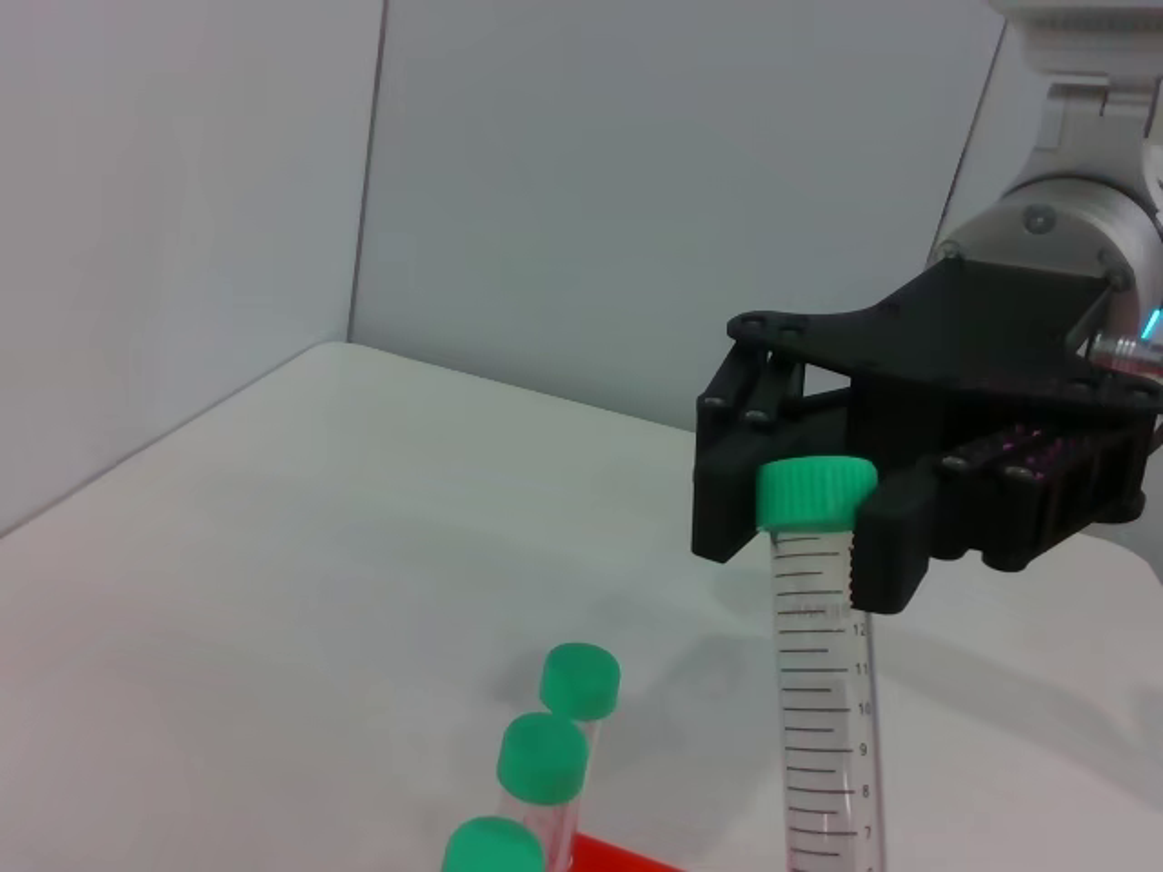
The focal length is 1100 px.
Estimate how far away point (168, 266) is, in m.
0.556
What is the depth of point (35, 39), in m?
0.423
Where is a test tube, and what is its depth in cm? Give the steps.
Pixel: (542, 762)
Endpoints: (499, 783), (578, 797)
Span in the image = sqrt((578 - 499)**2 + (797 - 783)**2) = 80 px
Physical span ~ 1.9 cm
Distance = focal length * physical span / span in the image = 1100 * 1.9 / 80 = 26.1 cm
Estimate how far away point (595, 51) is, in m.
0.704
